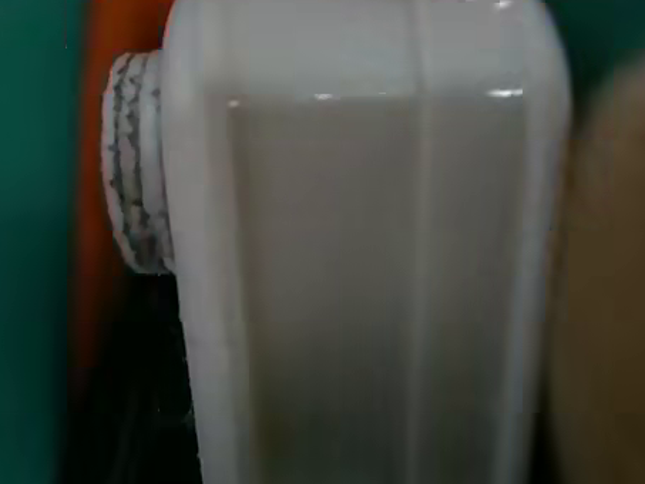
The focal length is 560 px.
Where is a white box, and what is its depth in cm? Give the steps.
Location: (363, 295)
Opposite edges: (174, 247), (547, 247)
Size in pixels = 547 − 174 = 373 px
Actual size ≈ 3.5 cm
Depth = focal length × actual size / size in pixels = 560 × 3.5 / 373 = 5.3 cm
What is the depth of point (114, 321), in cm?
6.8
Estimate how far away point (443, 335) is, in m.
0.054
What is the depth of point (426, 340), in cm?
5.4
